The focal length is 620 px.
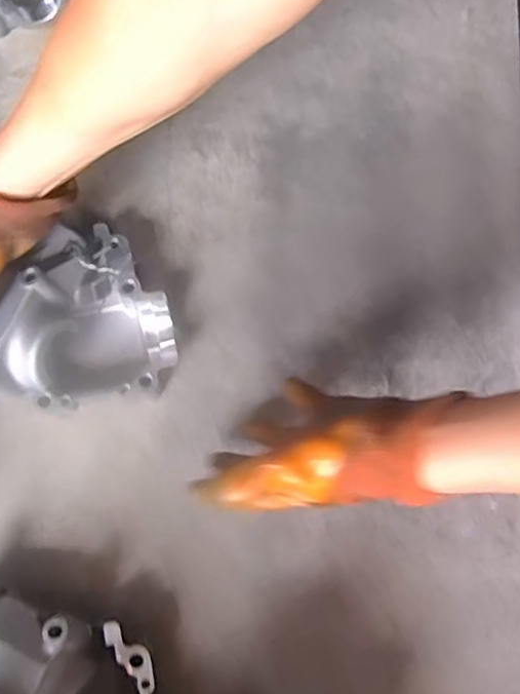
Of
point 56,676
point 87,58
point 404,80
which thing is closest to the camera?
point 87,58

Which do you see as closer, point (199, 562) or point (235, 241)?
point (199, 562)

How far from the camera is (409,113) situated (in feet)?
1.99

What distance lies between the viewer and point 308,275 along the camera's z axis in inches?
21.65

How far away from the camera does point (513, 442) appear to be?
31.0 cm

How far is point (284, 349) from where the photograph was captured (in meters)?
0.54

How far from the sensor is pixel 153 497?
503 mm

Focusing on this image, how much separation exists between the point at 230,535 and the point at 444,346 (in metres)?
0.25

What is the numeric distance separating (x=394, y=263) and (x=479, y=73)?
218 millimetres

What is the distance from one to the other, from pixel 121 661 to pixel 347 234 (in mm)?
394

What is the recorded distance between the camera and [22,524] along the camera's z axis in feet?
1.61

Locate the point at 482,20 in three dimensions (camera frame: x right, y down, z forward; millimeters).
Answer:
(221, -325, 634)

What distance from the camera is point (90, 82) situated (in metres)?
0.31

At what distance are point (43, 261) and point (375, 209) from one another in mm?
292

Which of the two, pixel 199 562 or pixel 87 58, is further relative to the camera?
pixel 199 562

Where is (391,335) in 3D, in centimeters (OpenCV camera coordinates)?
(11.5, -1.0, 54.8)

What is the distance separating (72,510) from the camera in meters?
0.50

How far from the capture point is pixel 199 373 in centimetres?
53.1

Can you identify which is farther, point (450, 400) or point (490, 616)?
point (490, 616)

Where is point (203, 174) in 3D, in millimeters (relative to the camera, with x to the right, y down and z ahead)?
(-55, -164, 595)

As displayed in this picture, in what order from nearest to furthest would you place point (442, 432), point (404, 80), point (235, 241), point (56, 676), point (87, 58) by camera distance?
1. point (87, 58)
2. point (442, 432)
3. point (56, 676)
4. point (235, 241)
5. point (404, 80)

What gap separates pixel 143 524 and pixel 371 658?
21.1 cm

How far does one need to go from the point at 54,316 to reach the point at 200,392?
13.8cm
